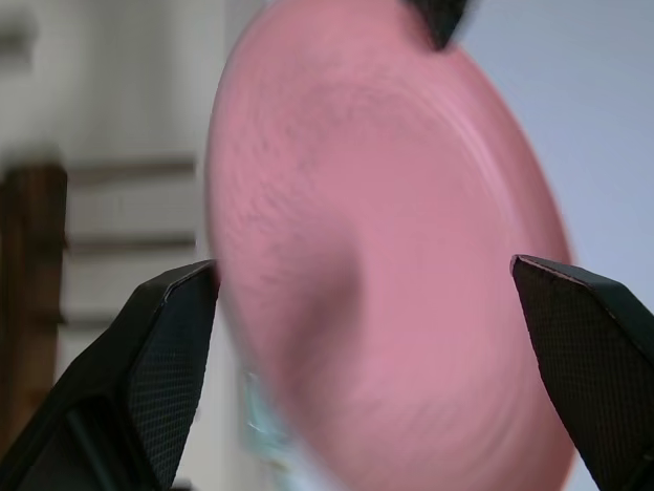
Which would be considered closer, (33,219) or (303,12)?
(303,12)

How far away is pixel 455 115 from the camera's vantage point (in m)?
0.21

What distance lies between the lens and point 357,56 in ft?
0.57

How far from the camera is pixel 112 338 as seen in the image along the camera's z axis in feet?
0.21

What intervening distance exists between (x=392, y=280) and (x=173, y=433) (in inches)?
4.25

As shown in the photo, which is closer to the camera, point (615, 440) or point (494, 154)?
point (615, 440)

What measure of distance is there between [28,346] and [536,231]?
0.28m

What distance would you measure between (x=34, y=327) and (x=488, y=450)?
0.747 ft

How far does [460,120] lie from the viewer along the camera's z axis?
21.1 centimetres

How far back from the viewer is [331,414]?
0.12m

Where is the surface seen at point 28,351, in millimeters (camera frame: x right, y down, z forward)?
(-157, 56, 213)

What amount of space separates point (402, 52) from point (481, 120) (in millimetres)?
58

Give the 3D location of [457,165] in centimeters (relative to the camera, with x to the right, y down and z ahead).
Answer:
(6.3, -3.9, 20.2)

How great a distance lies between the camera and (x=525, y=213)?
8.66 inches

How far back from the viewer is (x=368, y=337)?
0.477 ft

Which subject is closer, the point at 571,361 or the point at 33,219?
the point at 571,361

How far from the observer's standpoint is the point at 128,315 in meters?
0.07

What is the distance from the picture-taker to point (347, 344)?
0.450 feet

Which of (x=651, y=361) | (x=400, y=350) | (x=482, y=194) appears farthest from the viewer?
(x=482, y=194)

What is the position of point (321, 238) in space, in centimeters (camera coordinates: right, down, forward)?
(-0.2, -0.2, 14.8)

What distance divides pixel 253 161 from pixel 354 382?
76 millimetres

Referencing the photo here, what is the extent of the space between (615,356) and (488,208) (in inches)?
5.76

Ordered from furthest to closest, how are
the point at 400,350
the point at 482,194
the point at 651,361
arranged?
1. the point at 482,194
2. the point at 400,350
3. the point at 651,361
